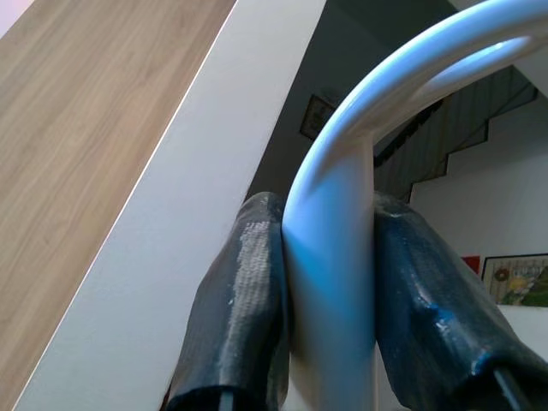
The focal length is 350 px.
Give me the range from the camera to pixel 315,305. 7.0 centimeters
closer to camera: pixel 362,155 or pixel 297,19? Pixel 362,155
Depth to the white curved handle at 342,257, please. 6.8 centimeters
